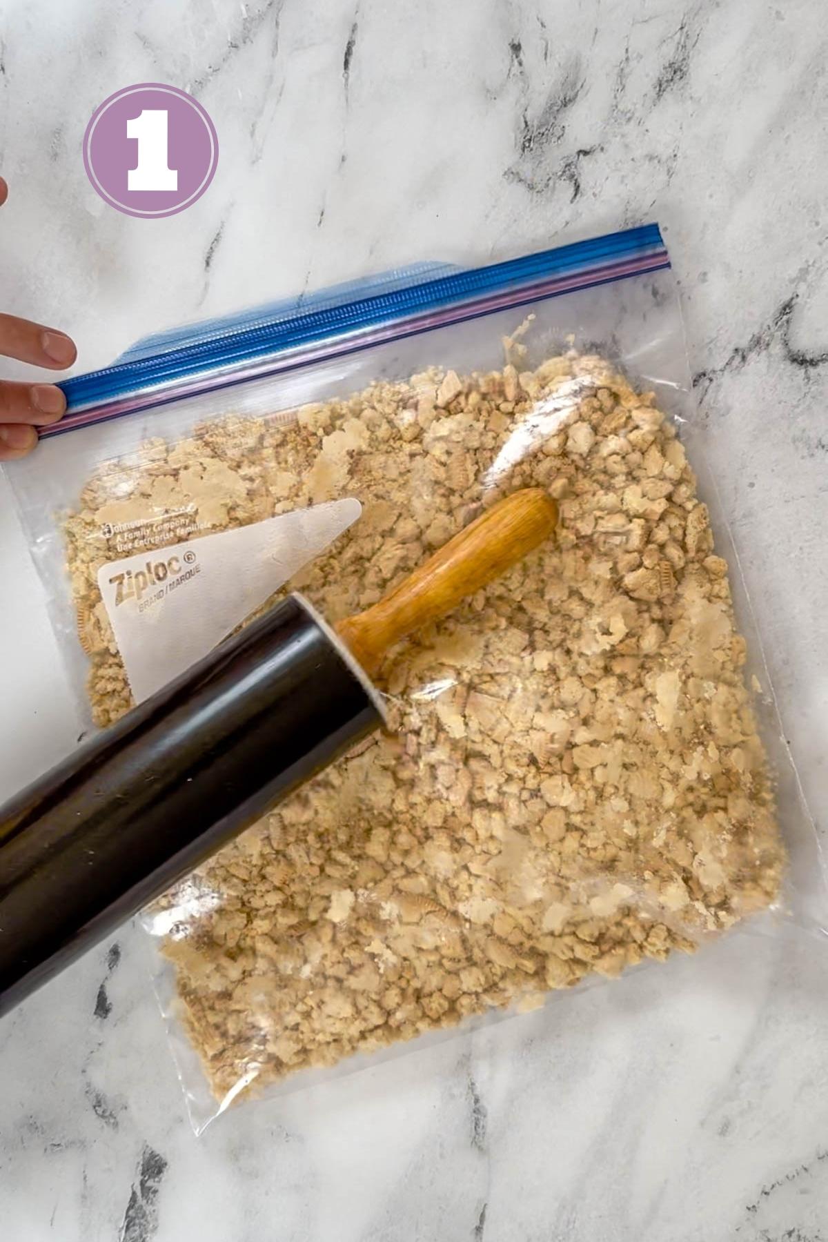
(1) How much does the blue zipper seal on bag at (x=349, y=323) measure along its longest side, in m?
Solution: ~0.255 m
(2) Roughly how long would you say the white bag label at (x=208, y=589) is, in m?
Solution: ~0.109 m
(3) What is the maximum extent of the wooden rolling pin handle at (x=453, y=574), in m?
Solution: ~0.091 m
